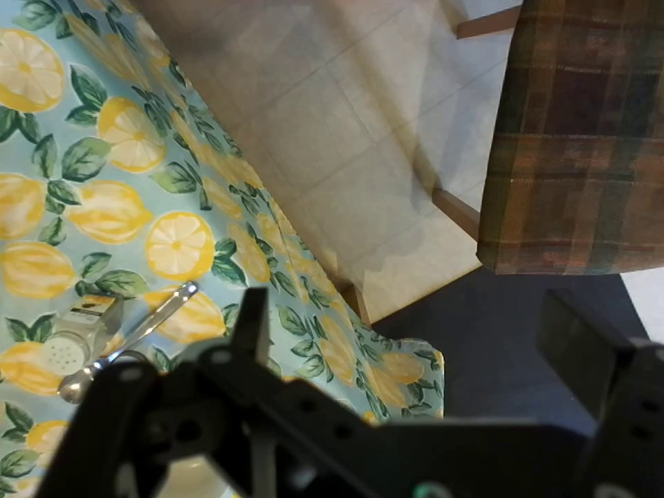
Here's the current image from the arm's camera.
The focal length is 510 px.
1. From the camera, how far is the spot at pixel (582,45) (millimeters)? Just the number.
768
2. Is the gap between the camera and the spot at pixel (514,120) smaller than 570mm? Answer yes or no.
no
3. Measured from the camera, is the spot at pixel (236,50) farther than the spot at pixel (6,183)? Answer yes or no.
yes
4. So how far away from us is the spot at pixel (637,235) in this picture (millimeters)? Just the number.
869
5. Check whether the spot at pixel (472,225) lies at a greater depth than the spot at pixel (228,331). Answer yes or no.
yes
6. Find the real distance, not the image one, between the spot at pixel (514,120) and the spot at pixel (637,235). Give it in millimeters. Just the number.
295
